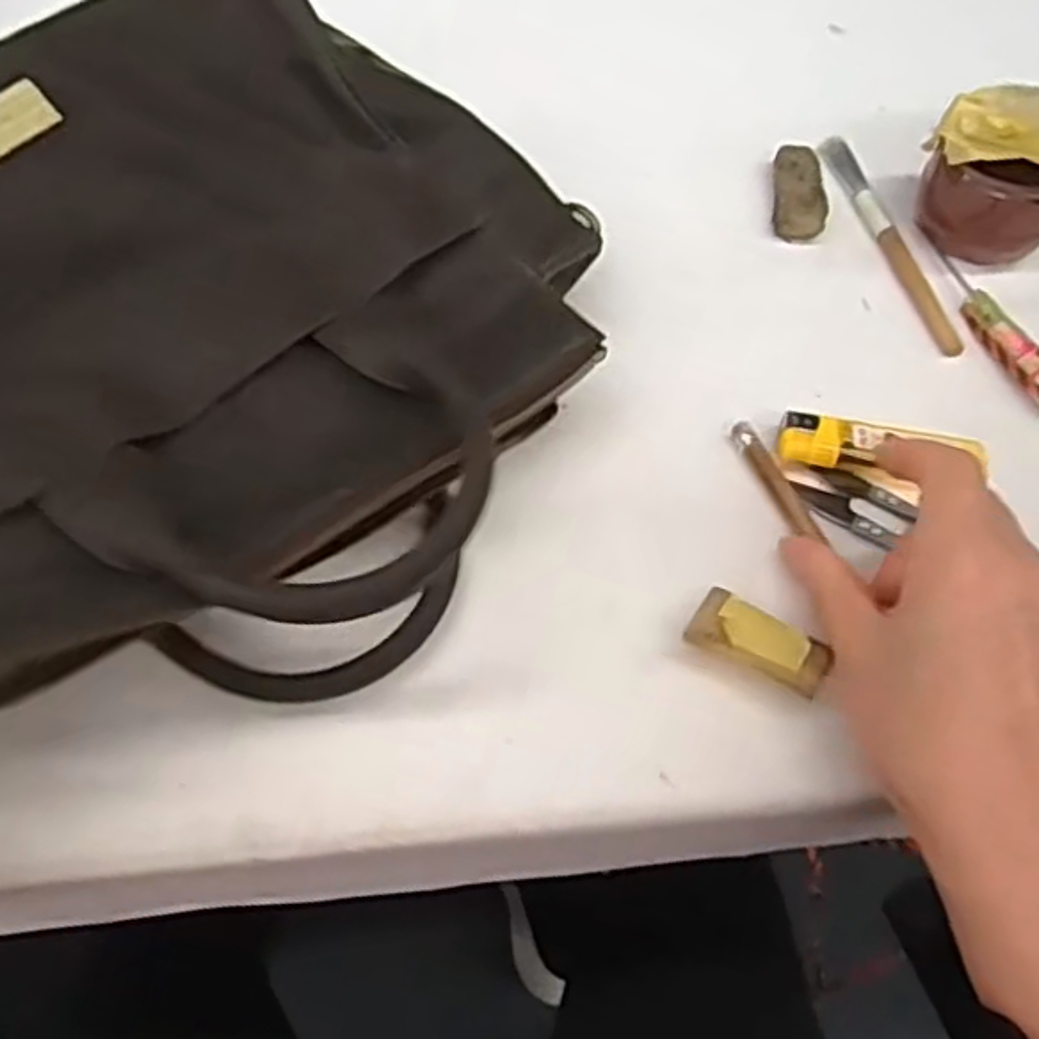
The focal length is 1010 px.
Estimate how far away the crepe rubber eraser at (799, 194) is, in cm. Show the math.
Opposite edges: (800, 144), (799, 244)
Physical size across the line of sight ~ 4.5 cm
Size in the image = sqrt((800 - 799)**2 + (244 - 144)**2) = 100 px
Distance from the camera = focal length * physical size / size in the image = 1010 * 4.5 / 100 = 45.5 cm
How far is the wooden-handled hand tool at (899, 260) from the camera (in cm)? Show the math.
Opposite edges: (827, 139), (960, 355)
Physical size across the line of sight ~ 11.3 cm
Size in the image = sqrt((960 - 827)**2 + (355 - 139)**2) = 254 px
Distance from the camera = focal length * physical size / size in the image = 1010 * 11.3 / 254 = 44.9 cm
